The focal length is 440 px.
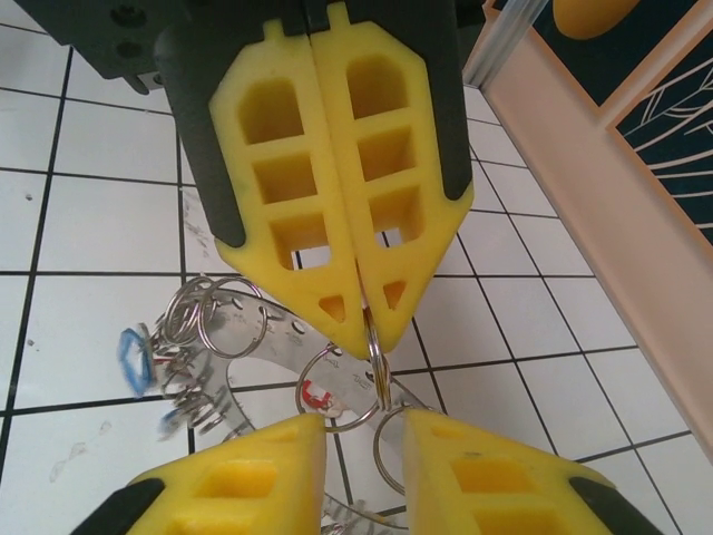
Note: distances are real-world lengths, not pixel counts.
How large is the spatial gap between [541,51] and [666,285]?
0.42 m

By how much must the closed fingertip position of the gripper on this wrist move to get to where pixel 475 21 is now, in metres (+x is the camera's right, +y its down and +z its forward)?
(0.029, -0.101, 0.023)

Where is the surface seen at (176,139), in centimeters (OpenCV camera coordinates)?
(-17.8, -13.1, 43.4)

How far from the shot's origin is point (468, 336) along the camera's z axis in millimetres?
428

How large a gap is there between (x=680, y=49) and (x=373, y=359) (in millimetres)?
645

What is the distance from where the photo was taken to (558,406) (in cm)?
41.9

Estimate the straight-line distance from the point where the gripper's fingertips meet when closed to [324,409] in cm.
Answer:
24.5

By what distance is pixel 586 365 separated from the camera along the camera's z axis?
1.529 feet

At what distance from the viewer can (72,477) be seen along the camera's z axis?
0.820 feet

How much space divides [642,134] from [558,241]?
170 millimetres

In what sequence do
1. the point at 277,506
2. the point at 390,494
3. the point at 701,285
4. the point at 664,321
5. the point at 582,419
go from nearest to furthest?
the point at 277,506 < the point at 390,494 < the point at 582,419 < the point at 701,285 < the point at 664,321

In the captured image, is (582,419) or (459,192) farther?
(582,419)

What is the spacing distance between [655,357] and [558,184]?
28.0 cm

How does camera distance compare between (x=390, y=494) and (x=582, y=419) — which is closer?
(x=390, y=494)

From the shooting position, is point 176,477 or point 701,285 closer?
point 176,477

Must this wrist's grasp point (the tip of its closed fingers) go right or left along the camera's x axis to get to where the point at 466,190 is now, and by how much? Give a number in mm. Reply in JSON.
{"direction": "right", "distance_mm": 20}

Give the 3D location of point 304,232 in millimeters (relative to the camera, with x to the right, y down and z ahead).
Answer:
(-11, -9, 95)

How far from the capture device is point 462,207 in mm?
89

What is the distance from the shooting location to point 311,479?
6.9 centimetres

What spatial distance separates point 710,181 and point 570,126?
215 mm

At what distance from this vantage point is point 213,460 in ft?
0.23

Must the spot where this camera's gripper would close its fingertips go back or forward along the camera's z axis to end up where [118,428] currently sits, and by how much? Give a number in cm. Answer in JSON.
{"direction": "forward", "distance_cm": 18.0}

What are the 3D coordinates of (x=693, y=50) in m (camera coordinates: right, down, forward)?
(0.396, -0.260, 0.512)

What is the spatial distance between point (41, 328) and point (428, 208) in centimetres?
30.4

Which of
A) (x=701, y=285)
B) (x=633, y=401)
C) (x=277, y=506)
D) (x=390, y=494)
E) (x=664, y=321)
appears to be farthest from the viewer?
(x=664, y=321)

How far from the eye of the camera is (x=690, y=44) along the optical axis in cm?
51.6

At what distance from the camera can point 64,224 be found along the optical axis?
337 millimetres
